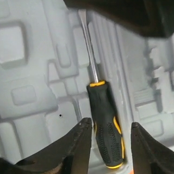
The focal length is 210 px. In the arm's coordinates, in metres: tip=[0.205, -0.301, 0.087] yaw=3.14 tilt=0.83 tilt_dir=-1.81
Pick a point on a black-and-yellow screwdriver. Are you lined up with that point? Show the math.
Black-and-yellow screwdriver: at (105, 130)
Where the gripper would land if lowered straight down: (98, 115)
Error right in the image ≈ 0.007 m
Error up in the image ≈ -0.014 m
Image right, in the arm's axes = (cos(yaw), sin(yaw)) = (cos(3.14), sin(3.14)) = (-1.000, 0.002)
Image up, in the arm's axes = (-sin(yaw), cos(yaw)) = (-0.002, -1.000)
Move = error right × image right + error up × image up = 0.007 × (-1.000, 0.002) + (-0.014) × (-0.002, -1.000) = (-0.007, 0.014) m
New position = tip + move = (0.205, -0.301) + (-0.007, 0.014) = (0.198, -0.287) m
Distance to move = √((-0.007)² + 0.014²) = 0.016 m
Lined up (within 0.02 m)? 0.016 < 0.02, so yes
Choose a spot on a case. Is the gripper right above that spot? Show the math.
Case: at (16, 65)
Where the gripper would land if lowered straight down: (98, 115)
Error right in the image ≈ -0.072 m
Error up in the image ≈ 0.044 m
Image right, in the arm's axes = (cos(yaw), sin(yaw)) = (cos(3.14), sin(3.14)) = (-1.000, 0.002)
Image up, in the arm's axes = (-sin(yaw), cos(yaw)) = (-0.002, -1.000)
Move = error right × image right + error up × image up = -0.072 × (-1.000, 0.002) + 0.044 × (-0.002, -1.000) = (0.072, -0.044) m
New position = tip + move = (0.205, -0.301) + (0.072, -0.044) = (0.277, -0.345) m
Distance to move = √(0.072² + (-0.044)²) = 0.084 m
Lined up (within 0.02 m)? 0.084 ≥ 0.02, so no
